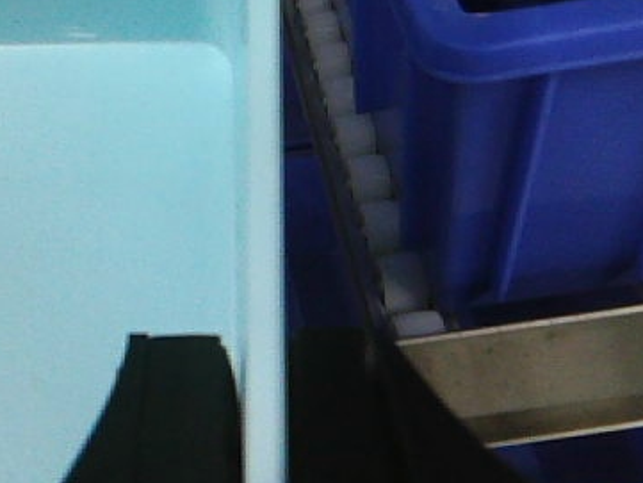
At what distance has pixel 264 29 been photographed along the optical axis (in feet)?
0.417

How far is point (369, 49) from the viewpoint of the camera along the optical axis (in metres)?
0.450

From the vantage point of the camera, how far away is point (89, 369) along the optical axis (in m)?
0.212

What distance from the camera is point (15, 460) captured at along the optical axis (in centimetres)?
20.5

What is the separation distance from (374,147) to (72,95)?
0.997 ft

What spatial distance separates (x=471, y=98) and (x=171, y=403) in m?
0.242

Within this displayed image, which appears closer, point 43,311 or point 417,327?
point 43,311

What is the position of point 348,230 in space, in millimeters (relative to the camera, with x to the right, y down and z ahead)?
(15, -6, 481)

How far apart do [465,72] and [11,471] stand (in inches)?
7.07

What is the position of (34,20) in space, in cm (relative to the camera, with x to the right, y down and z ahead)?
(-7.3, -5.6, 21.6)

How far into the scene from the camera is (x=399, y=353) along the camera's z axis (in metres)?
0.115

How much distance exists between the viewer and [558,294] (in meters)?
0.425

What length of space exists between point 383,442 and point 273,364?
0.018 meters

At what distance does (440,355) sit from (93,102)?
250mm

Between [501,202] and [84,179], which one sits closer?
[84,179]

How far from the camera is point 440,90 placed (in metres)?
0.326

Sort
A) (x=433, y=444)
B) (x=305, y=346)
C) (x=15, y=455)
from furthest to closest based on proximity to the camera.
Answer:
(x=15, y=455) → (x=305, y=346) → (x=433, y=444)

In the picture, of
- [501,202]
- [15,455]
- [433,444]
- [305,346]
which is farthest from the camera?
[501,202]

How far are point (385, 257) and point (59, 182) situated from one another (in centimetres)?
27.1

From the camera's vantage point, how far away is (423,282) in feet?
1.461

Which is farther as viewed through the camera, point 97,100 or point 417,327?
point 417,327

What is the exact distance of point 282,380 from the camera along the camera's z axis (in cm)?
10.5

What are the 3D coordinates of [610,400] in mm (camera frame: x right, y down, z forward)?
(140, 76, 456)
